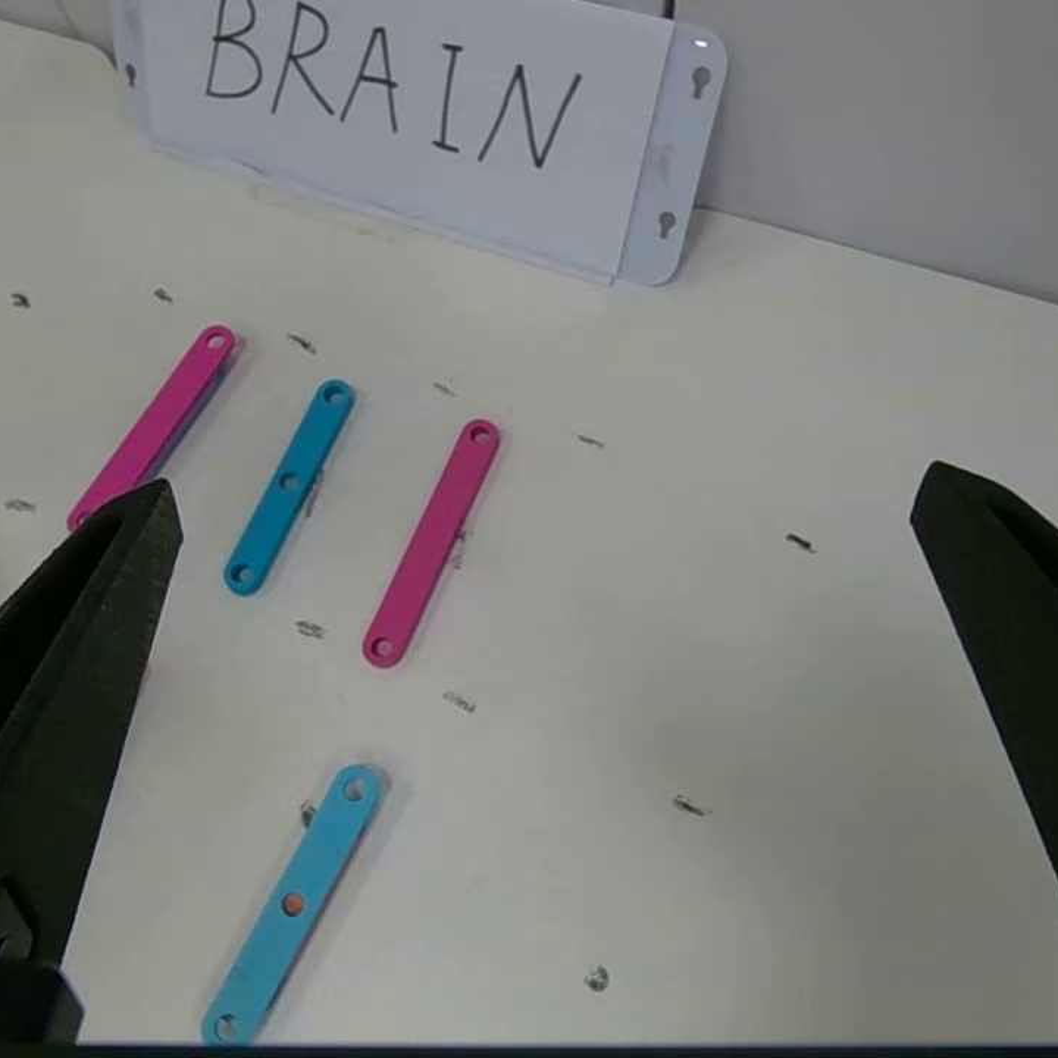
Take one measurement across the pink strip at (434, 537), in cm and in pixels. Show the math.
Physical size: about 12.8 cm
Opposite edges: (376, 664), (489, 422)
Apparent size = sqrt((489 - 376)^2 + (664 - 422)^2) = 267 px
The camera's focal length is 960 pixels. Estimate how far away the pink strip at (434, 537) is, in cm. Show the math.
Depth = focal length * physical size / apparent size = 960 * 12.8 / 267 = 46.0 cm
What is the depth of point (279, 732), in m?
0.418
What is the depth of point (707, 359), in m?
0.469
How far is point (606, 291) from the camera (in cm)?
49.2
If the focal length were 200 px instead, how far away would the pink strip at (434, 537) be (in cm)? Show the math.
Depth = focal length * physical size / apparent size = 200 * 12.8 / 267 = 9.6 cm
